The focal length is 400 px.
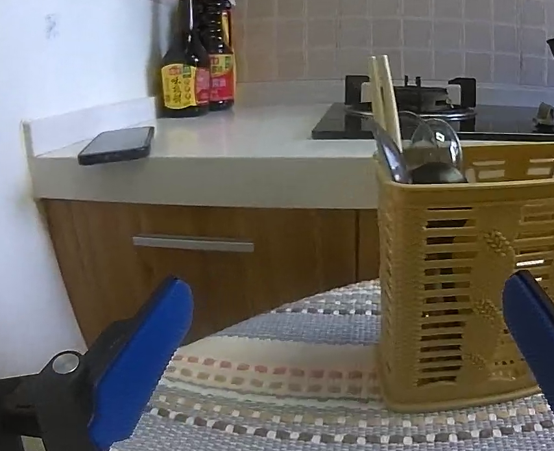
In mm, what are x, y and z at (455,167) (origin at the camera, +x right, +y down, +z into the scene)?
(99, -31, 205)

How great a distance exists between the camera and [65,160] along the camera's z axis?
415 mm

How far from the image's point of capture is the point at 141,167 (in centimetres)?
39.6

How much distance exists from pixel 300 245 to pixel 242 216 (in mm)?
64

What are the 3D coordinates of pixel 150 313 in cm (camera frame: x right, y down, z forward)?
(-3.2, 2.2, 9.5)

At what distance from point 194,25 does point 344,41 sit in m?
0.36

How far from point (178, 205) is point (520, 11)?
890mm

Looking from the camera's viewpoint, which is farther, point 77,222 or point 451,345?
point 77,222

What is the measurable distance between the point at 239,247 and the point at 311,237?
0.247 ft

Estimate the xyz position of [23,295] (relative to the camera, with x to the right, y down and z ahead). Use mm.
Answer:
(-325, 98, 427)

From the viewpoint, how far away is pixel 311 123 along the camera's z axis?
56.7 cm

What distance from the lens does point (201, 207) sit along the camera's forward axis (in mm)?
405

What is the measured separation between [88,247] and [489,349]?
0.45 meters

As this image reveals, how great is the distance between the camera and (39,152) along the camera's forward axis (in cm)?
43.7

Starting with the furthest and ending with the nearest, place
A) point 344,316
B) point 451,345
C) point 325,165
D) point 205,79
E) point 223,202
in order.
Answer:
point 205,79, point 223,202, point 325,165, point 344,316, point 451,345

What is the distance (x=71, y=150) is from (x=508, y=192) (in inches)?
18.80

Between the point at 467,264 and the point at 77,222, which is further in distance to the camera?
the point at 77,222

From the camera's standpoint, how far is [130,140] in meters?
0.42

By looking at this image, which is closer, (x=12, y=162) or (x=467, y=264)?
(x=467, y=264)

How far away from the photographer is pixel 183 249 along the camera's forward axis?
0.44m

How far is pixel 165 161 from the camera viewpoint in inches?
15.25

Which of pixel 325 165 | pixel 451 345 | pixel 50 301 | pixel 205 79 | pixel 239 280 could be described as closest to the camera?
pixel 451 345

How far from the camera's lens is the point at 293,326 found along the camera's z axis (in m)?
0.31
